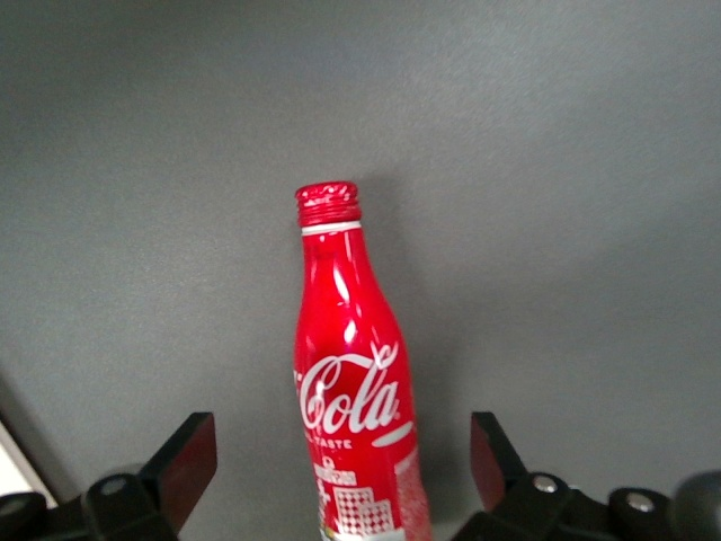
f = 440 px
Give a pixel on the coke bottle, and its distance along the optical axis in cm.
(x=350, y=413), 17.4 cm
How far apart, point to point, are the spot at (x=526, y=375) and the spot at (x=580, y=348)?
Approximately 3.0 cm
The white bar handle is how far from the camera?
Not in frame
